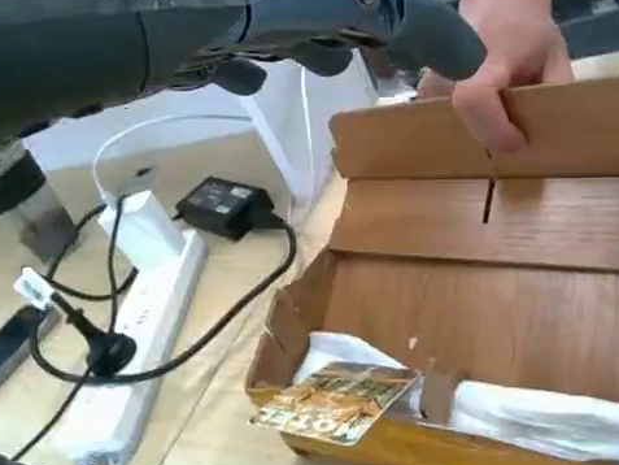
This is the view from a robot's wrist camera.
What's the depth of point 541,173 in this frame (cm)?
About 29.5 cm
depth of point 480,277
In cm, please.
About 29.3 cm
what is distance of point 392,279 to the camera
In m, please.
About 0.322 m
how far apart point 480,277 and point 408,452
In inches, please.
About 3.8 in
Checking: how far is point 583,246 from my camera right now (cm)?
About 27.0 cm
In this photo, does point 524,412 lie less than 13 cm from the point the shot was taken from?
No
